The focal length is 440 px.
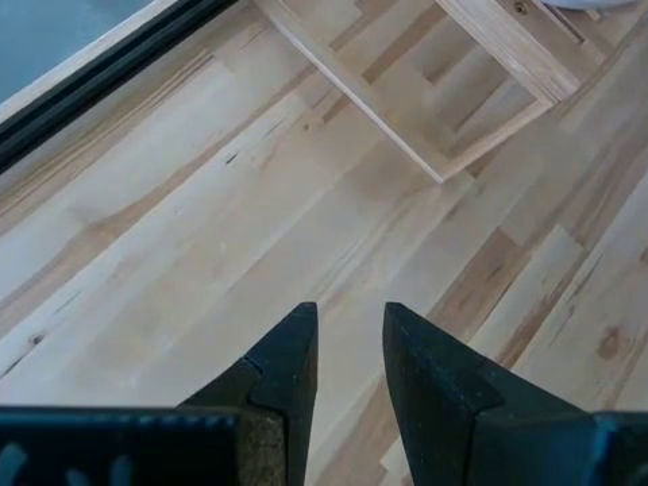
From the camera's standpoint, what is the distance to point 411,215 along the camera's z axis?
39.5cm

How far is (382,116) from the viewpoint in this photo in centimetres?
40.4

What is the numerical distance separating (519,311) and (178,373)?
29.7cm

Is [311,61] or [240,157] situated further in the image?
[311,61]

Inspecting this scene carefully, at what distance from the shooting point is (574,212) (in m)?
0.436

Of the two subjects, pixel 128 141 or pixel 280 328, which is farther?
pixel 128 141

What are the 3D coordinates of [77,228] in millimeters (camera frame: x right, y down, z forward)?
(-188, -11, 327)

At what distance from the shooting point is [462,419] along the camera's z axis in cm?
6.4

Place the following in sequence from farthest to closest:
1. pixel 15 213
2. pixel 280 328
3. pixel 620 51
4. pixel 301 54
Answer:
pixel 620 51 > pixel 301 54 > pixel 15 213 > pixel 280 328

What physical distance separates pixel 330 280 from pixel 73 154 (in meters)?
0.227

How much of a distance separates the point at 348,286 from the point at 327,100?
6.74 inches

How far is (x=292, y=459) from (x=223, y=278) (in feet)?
0.954

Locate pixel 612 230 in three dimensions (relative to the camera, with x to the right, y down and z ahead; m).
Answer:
(0.290, -0.013, 0.442)

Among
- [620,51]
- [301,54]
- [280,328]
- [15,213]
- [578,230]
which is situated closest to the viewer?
[280,328]

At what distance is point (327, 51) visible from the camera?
0.406 metres

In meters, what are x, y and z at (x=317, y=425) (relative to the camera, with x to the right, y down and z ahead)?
(-0.005, 0.141, 0.336)

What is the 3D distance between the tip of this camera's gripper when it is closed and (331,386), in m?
0.253

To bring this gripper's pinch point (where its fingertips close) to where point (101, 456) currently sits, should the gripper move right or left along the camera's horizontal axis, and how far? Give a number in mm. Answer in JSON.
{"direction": "left", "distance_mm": 26}

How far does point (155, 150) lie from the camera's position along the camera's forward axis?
1.162 feet

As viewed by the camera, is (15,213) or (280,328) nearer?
(280,328)

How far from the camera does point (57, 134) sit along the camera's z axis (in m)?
0.339

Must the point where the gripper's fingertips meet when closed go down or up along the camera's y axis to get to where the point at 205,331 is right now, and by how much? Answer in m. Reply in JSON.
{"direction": "down", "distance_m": 0.048}

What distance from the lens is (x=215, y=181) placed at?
14.17 inches

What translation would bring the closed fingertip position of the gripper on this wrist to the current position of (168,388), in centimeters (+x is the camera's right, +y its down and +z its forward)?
(-12.3, 8.7, 20.8)

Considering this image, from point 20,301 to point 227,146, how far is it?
0.195 metres

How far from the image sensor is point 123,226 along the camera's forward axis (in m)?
0.336

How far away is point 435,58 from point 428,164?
11.8 cm
